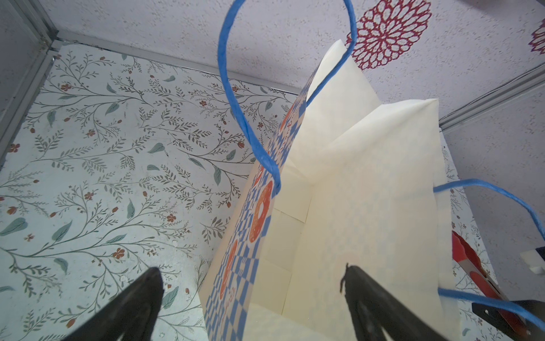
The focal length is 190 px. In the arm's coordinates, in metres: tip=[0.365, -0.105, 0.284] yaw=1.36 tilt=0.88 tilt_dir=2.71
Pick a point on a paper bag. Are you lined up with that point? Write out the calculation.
Paper bag: at (356, 210)
Where the gripper would land if lowered straight down: (244, 273)
Gap right in the picture ≈ 0.173 m
Gap up in the picture ≈ 0.060 m
Picture right, in the arm's axes = (cos(yaw), sin(yaw)) = (cos(1.36), sin(1.36)) = (0.209, 0.978)
Picture up, in the arm's axes = (-sin(yaw), cos(yaw)) = (-0.978, 0.209)
Move = gap right * picture right + gap up * picture up = 0.173 * (0.209, 0.978) + 0.060 * (-0.978, 0.209) = (-0.023, 0.182) m
Goal = tip + move = (0.365, -0.105) + (-0.023, 0.182) = (0.342, 0.077) m
Distance to move = sqrt((-0.023)^2 + 0.182^2) = 0.183 m
Lined up (within 0.02 m)? 0.183 >= 0.02, so no
